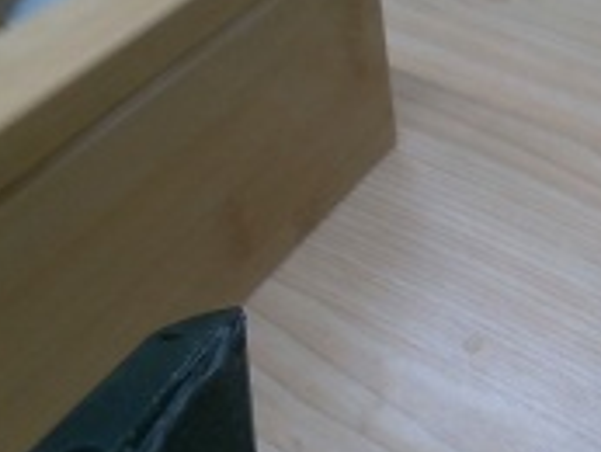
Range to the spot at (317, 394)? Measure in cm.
19.6 cm
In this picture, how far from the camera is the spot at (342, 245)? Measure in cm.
22.8 cm
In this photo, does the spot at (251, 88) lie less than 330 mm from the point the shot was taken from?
yes
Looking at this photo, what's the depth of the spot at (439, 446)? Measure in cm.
17.9 cm
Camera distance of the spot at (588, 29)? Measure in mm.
280 mm
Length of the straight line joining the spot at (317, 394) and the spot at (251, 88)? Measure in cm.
7.8 cm
